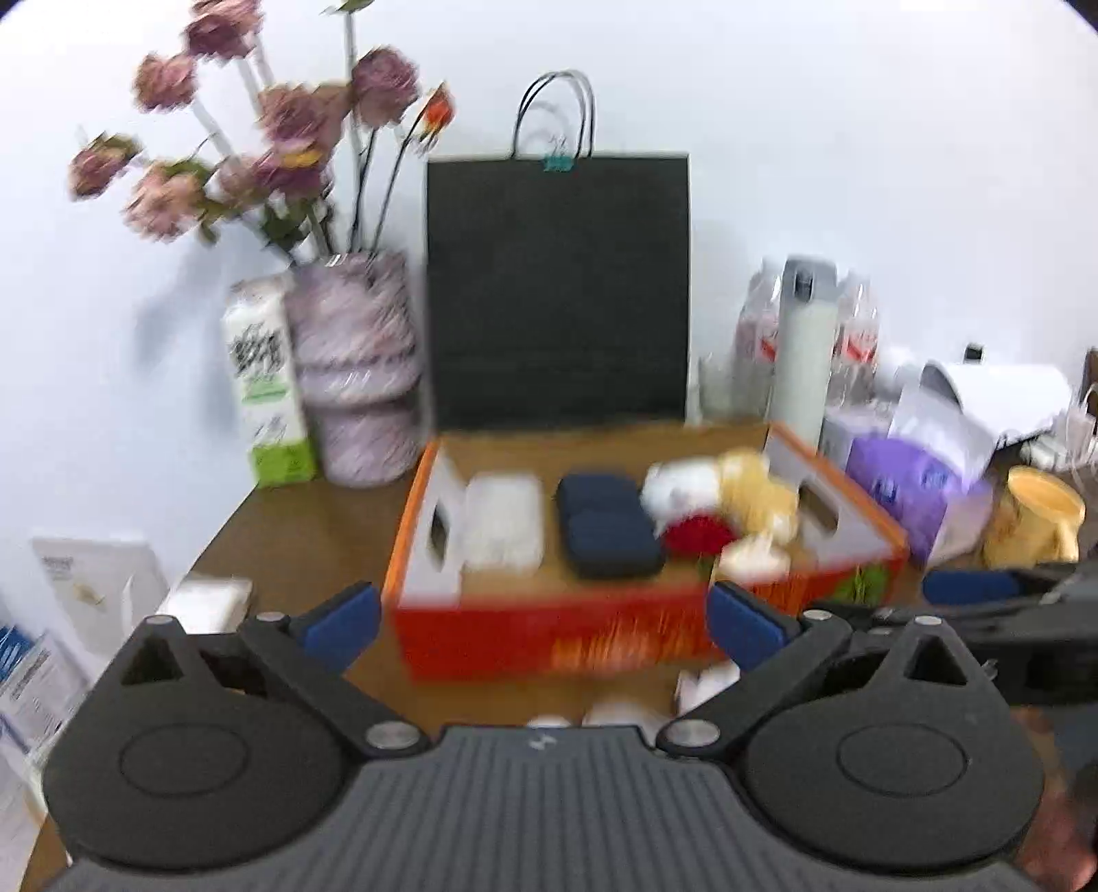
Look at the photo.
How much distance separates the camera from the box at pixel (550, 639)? 266 mm
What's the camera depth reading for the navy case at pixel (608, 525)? 384 mm
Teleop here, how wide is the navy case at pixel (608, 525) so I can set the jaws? 72 mm
